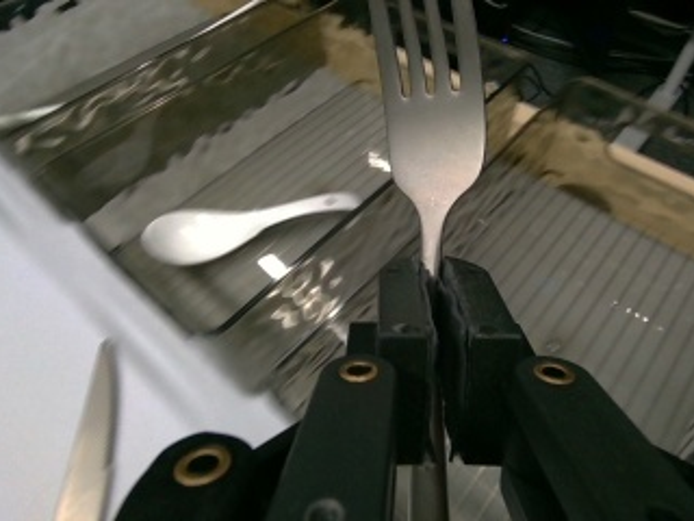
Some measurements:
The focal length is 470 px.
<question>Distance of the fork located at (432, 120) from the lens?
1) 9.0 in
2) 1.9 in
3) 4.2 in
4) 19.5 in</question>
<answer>3</answer>
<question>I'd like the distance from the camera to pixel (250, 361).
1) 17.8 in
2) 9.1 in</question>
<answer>2</answer>
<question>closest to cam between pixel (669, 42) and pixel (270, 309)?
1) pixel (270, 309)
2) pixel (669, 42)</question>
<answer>1</answer>
